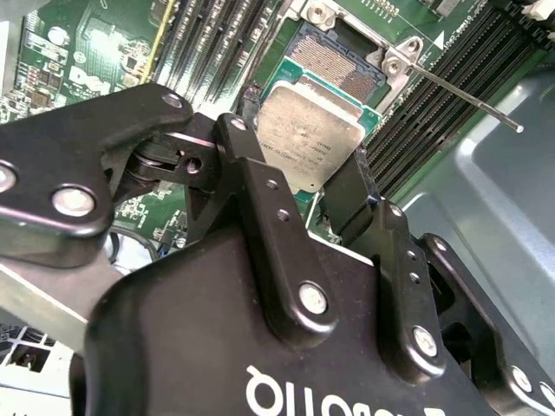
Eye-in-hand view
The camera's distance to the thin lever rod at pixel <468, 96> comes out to 0.137 m.
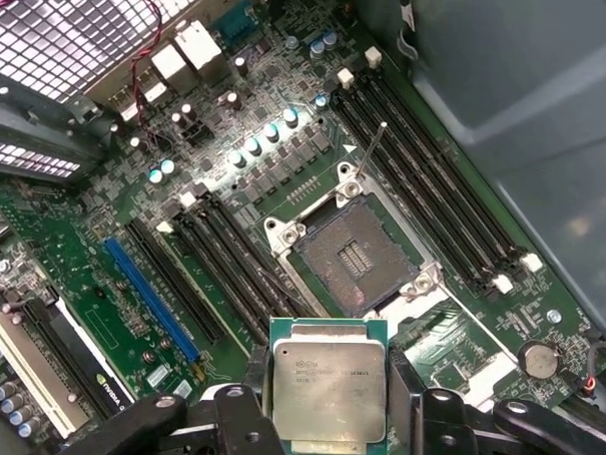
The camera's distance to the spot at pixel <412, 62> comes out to 0.231 m.
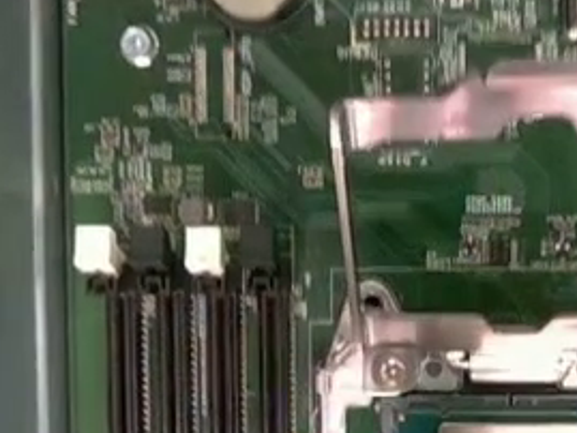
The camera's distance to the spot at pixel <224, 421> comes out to 0.177 m.
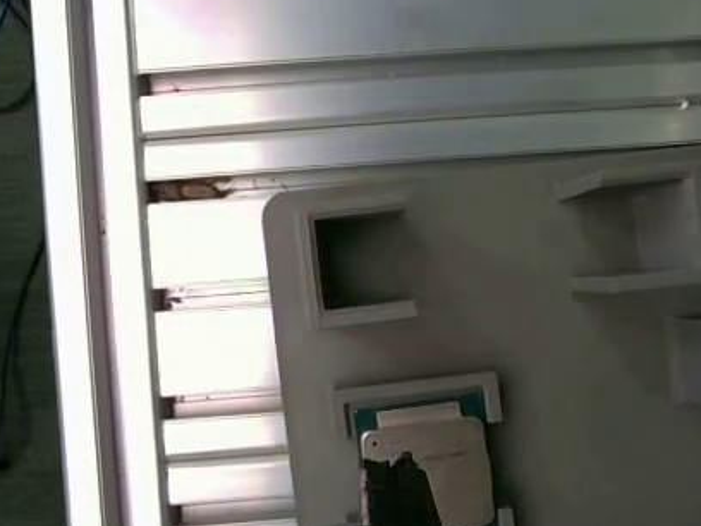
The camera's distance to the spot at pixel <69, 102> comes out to 0.250 m.
